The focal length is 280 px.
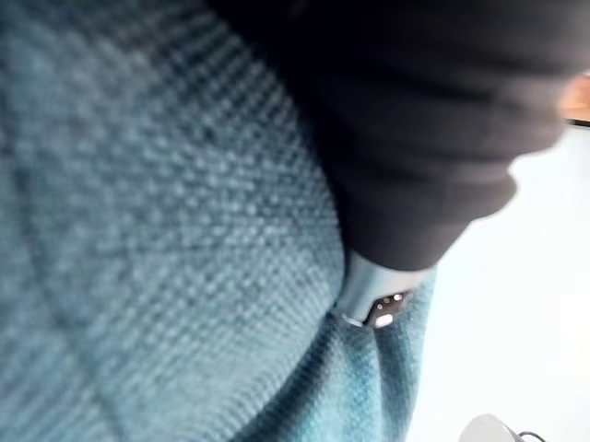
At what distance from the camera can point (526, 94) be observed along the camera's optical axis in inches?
1.61

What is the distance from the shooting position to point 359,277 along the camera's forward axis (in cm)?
6.3

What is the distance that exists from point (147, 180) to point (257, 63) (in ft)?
0.081

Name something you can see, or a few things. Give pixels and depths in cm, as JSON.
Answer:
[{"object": "blue weave", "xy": [139, 230], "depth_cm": 3.8}]

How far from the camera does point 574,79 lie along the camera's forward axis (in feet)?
0.135

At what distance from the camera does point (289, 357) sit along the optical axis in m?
0.062

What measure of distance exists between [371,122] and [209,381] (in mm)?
52

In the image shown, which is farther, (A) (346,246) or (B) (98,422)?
(A) (346,246)

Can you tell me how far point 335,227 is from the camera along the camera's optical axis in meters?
0.061

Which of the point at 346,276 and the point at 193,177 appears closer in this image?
the point at 193,177

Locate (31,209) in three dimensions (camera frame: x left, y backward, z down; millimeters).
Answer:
(31, -31, -2)

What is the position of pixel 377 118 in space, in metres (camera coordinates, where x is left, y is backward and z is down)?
(-0.012, -0.045, -0.018)

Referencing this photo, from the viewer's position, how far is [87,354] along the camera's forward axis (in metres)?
0.035

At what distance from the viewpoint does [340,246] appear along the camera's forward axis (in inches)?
2.51

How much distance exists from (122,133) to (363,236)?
4.6cm

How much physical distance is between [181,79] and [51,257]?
0.091 feet

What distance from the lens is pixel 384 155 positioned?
0.048m
